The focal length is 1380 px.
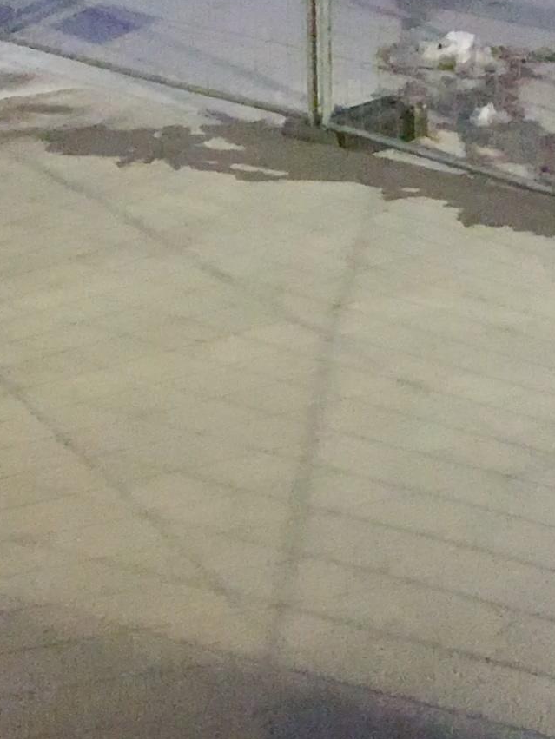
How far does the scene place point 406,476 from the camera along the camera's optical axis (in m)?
3.03

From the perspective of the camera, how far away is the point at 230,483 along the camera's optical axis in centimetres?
305

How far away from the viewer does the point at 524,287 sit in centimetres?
410

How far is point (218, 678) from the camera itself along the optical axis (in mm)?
2378

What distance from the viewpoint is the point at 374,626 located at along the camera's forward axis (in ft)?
8.21

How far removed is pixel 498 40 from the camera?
4921mm

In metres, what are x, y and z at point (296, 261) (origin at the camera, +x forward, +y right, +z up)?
(4.39, 0.06, 0.34)

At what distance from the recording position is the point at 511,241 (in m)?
4.51

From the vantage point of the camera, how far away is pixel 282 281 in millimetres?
4228

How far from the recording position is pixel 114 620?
2.56 m

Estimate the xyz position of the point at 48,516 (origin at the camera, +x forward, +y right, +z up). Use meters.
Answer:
(2.94, -0.48, -0.31)
